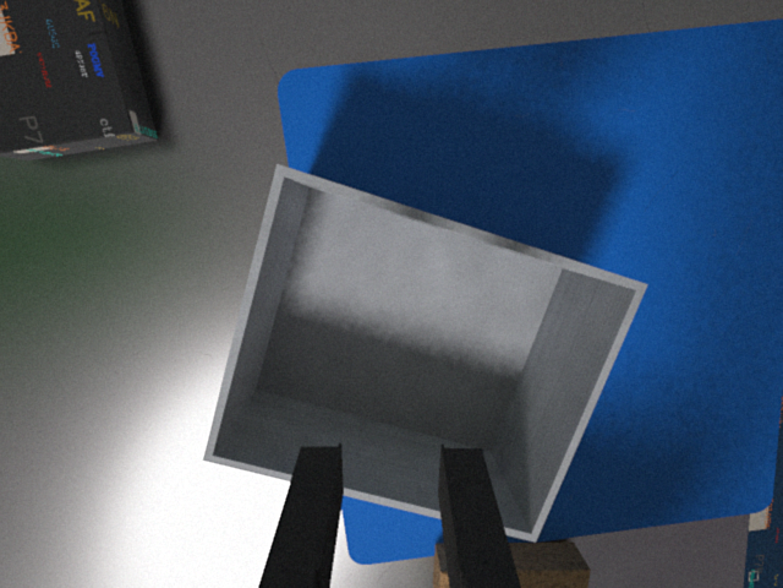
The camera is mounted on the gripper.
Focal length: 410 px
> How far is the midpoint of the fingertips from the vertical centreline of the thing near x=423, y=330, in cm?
around 1.6cm
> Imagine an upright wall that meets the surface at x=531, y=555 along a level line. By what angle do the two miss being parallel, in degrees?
around 0°
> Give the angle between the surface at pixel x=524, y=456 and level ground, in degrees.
around 90°
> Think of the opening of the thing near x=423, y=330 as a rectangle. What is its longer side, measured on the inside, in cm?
around 13.9cm
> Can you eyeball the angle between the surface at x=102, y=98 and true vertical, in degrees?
around 90°
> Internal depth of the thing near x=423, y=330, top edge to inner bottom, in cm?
around 6.2cm
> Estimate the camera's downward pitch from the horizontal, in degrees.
around 78°
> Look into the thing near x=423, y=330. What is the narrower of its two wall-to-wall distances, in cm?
around 11.3cm
